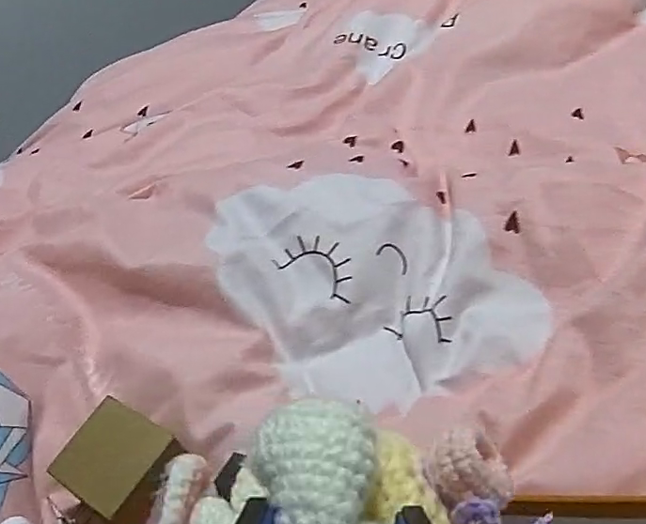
The z-distance from the camera to the spot at (x=626, y=137) is 49.5 centimeters.
The distance between the lens and the spot at (x=213, y=381) is 40.7 centimeters.
From the look of it, the spot at (x=265, y=209) is 48.3 centimeters from the camera.
The camera is separated from the spot at (x=284, y=128) by 64.7 centimeters.
Straight-line distance, the spot at (x=298, y=103) to the spot at (x=626, y=137): 31.9 centimeters.
Looking through the camera, the spot at (x=536, y=51) is about 63.1 centimeters away.
